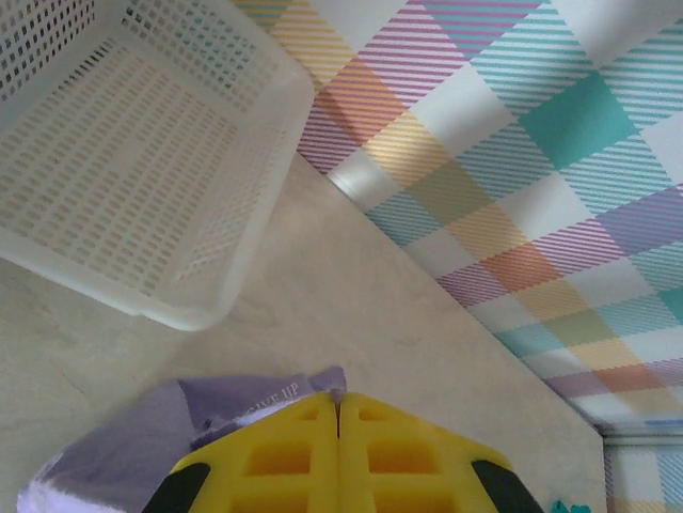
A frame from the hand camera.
(1) Please tell me the depth of the point at (555, 227) as seen from the camera. Report lengths in inches.
Solution: about 22.1 in
(2) Please tell me the depth of the point at (615, 271) as seen from the camera. Report lengths in inches.
Solution: about 23.1 in
(3) Please tell me the depth of the point at (620, 196) as seen from the camera. Report lengths in inches.
Solution: about 19.6 in
(4) Please tell me the depth of the point at (507, 322) as seen from the camera. Report lengths in inches.
Solution: about 29.2 in
(5) Please tell me the depth of the point at (147, 379) as seen from the camera. Report lengths in inches.
Solution: about 14.8 in
(6) Please tell me the depth of the point at (565, 284) as seen from the camera. Report lengths in inches.
Solution: about 24.9 in
(7) Work out how far the point at (507, 322) is from the point at (147, 379). Report lengths in inches.
Solution: about 23.6 in
